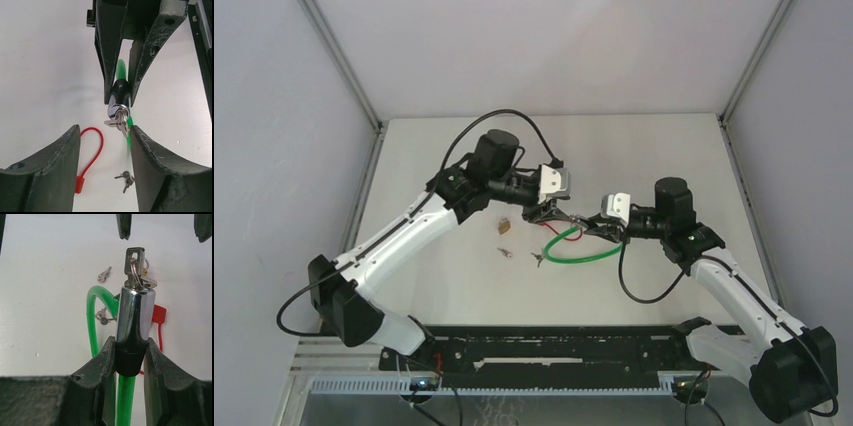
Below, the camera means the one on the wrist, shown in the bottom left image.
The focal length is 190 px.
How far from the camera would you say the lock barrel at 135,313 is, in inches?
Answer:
4.4
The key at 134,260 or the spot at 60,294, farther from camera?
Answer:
spot at 60,294
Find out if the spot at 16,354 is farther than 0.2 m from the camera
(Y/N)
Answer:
Y
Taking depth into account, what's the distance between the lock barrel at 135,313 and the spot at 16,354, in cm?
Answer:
26.8
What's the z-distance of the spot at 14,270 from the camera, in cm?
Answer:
37.5
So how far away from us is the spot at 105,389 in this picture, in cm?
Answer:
7.7
